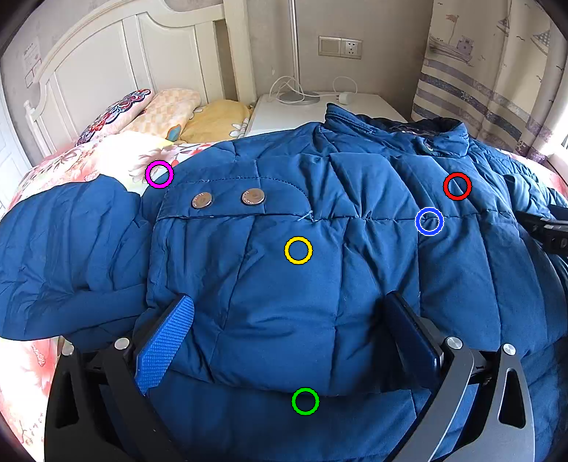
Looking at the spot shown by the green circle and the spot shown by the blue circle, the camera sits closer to the spot shown by the green circle.
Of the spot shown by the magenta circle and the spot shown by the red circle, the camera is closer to the spot shown by the red circle.
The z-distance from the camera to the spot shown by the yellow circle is 10 centimeters.
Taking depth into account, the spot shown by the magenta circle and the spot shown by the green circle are 25 centimeters apart.
